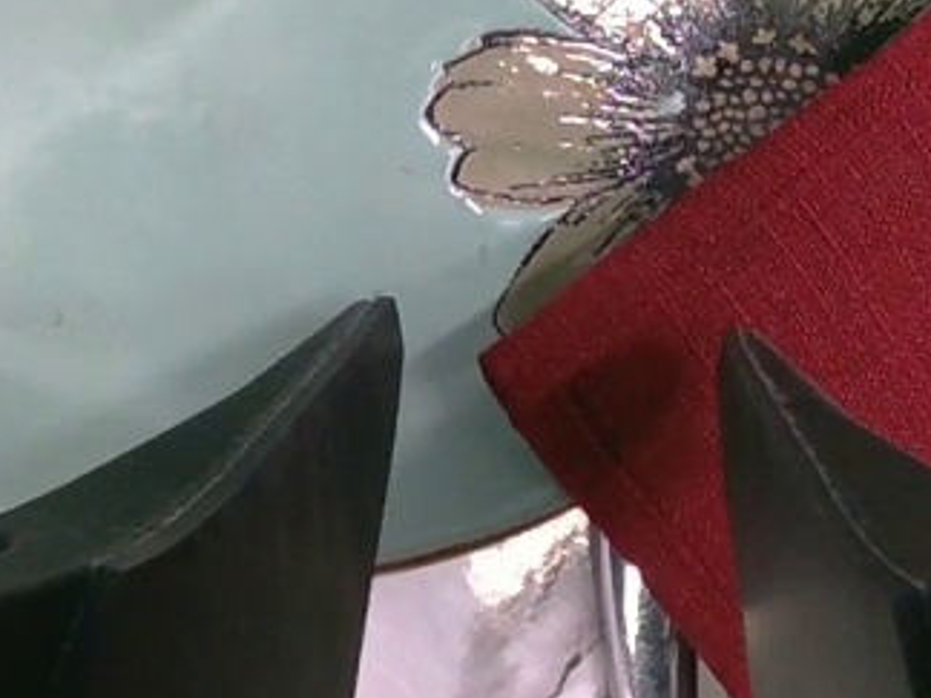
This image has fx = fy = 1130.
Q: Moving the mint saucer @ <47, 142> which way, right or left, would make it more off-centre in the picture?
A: left
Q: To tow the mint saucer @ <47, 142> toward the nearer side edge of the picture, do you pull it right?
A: no
